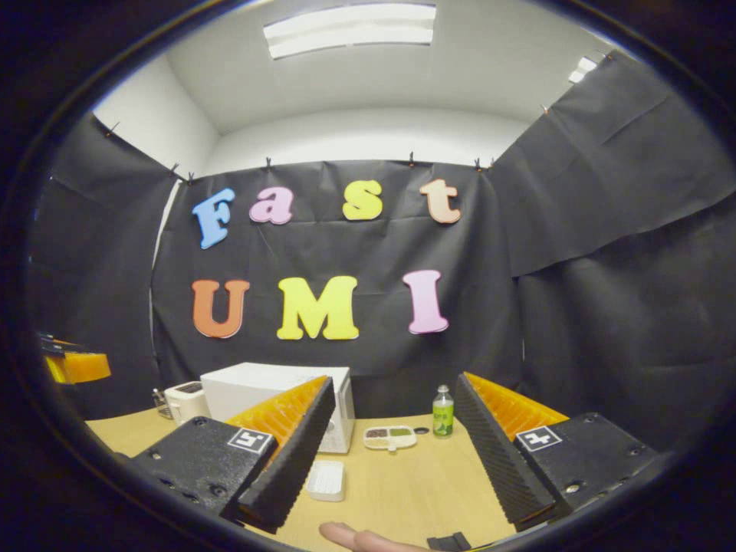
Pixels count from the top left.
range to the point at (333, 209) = 111.6 cm
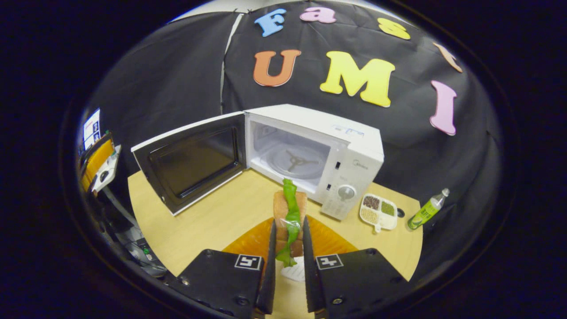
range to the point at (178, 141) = 27.5 cm
